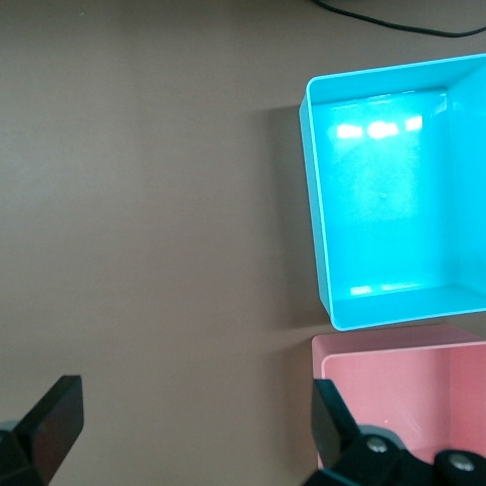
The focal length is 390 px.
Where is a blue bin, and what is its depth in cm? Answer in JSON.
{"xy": [404, 142], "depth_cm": 58.2}
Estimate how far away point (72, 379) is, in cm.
14.3
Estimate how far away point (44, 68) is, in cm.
56.3
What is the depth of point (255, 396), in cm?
62.2
